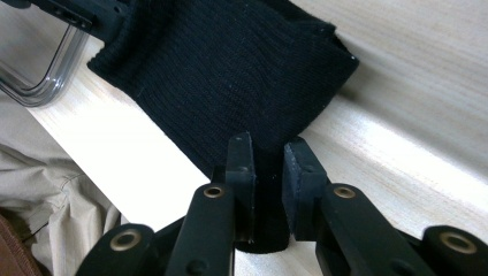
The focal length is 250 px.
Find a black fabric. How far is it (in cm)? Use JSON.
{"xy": [230, 67], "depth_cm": 9.4}
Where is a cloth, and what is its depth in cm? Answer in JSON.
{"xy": [60, 213], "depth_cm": 20.5}
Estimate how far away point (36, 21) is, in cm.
18.9
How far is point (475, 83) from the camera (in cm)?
9.5
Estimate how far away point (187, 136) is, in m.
0.104
